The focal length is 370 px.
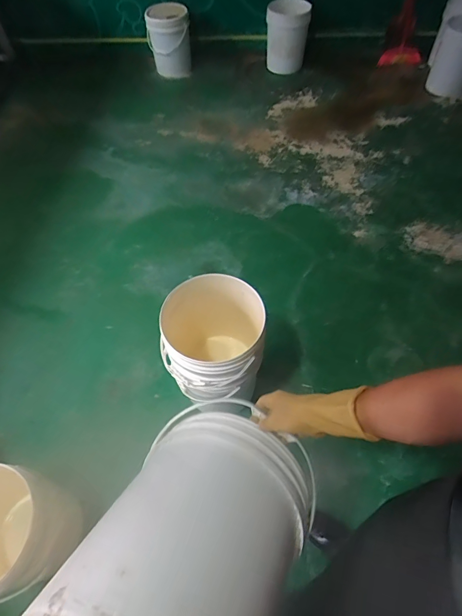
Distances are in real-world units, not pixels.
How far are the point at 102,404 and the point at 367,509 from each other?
41.56 inches

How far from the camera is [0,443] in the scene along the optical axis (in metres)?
1.379

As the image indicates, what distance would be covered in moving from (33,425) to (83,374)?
257 mm

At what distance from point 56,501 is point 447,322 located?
1761mm

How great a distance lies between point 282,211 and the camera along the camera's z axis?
216.0cm

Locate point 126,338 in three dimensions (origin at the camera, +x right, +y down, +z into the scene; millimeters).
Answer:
(-469, 137, 1653)

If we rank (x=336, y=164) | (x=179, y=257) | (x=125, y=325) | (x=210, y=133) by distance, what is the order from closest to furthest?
(x=125, y=325) → (x=179, y=257) → (x=336, y=164) → (x=210, y=133)

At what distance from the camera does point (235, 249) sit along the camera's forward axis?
1.963 metres

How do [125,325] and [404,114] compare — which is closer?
[125,325]

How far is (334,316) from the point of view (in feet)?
5.691

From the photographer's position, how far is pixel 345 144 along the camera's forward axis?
233.2 cm

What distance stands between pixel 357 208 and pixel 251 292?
125.8 centimetres

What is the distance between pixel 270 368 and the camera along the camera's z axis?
1532mm

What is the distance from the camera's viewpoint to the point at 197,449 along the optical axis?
2.077 ft

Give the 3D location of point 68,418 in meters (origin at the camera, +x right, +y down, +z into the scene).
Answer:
(-0.632, 0.432, 1.436)

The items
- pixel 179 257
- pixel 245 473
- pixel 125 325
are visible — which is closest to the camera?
pixel 245 473

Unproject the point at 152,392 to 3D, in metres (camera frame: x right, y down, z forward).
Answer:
(-0.325, 0.350, 1.527)

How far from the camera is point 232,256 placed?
194.9cm

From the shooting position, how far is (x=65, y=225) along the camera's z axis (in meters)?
2.122

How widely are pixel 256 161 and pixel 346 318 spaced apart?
48.70 inches

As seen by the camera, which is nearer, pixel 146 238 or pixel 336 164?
pixel 146 238

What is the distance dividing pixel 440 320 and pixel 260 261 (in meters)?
0.902
